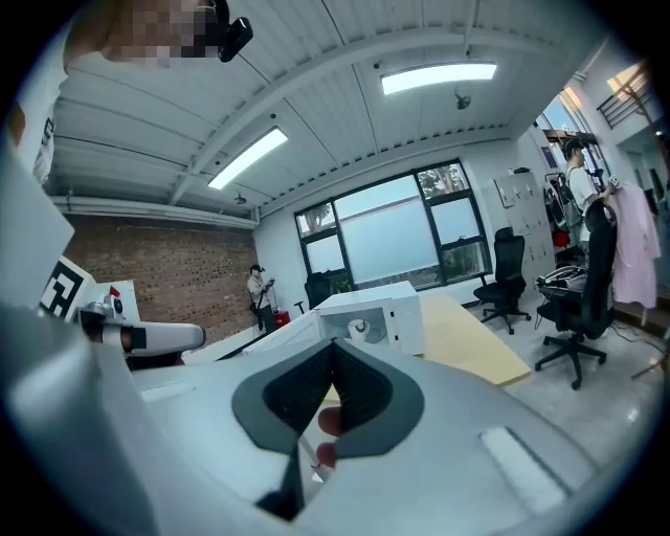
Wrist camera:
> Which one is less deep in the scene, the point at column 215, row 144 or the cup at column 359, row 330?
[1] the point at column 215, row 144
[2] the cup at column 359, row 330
2
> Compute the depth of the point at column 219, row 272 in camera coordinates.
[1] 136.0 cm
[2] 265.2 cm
2
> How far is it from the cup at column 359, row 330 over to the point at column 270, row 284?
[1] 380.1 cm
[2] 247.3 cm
2
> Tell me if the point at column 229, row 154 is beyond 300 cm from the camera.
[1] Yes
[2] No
2
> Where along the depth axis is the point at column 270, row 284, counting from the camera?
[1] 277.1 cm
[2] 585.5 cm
1
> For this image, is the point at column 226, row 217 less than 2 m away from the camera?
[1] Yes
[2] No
2
